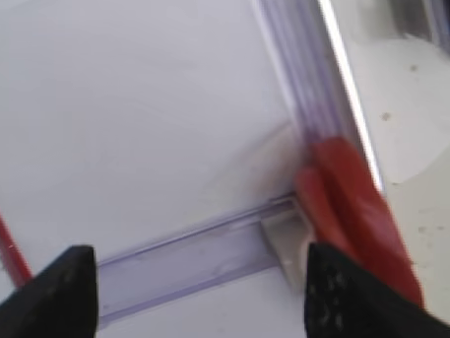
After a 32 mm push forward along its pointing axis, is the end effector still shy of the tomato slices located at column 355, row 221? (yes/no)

Yes.

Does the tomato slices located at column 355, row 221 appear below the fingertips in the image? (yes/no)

No.

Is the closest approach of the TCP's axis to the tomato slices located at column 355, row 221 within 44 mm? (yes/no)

No.

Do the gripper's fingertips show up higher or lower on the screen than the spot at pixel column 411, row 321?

Higher.

